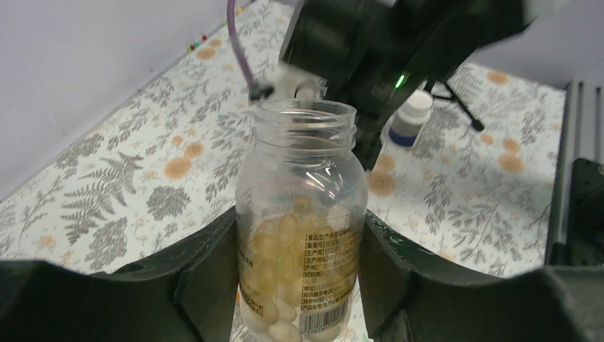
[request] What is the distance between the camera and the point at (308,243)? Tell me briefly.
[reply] Maybe 103 millimetres.
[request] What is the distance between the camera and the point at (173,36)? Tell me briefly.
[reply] Maybe 626 millimetres.
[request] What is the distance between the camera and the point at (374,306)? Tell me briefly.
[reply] Maybe 104 millimetres.
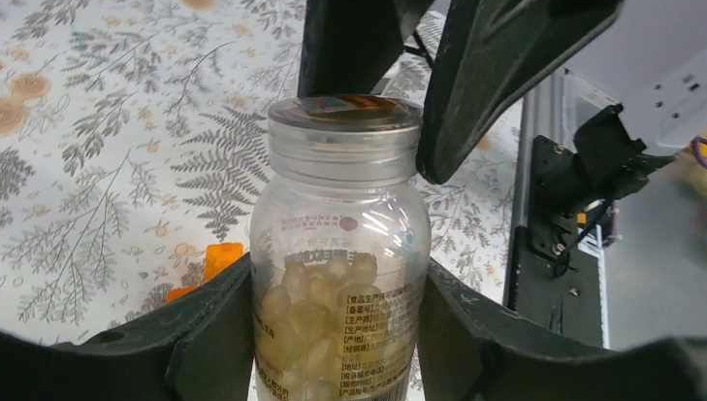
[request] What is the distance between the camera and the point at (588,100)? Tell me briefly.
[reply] Maybe 730 millimetres.
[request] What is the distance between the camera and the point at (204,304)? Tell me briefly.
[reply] Maybe 92 millimetres.
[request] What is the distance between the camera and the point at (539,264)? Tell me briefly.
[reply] Maybe 501 millimetres.
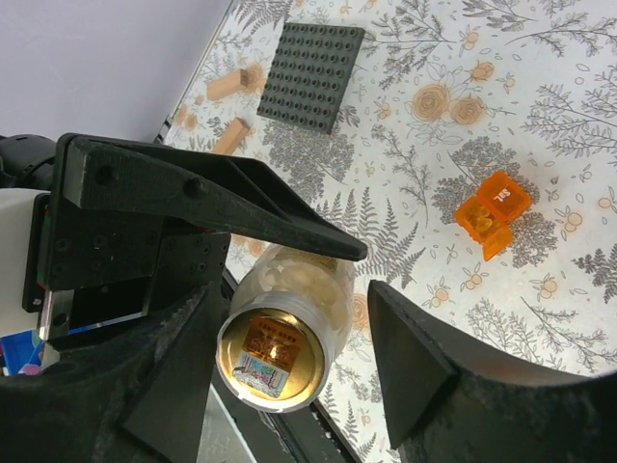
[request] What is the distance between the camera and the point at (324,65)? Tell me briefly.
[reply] Maybe 519 millimetres.
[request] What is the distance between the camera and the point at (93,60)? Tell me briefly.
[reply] Maybe 655 millimetres.
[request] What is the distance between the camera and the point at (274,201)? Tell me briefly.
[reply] Maybe 205 millimetres.
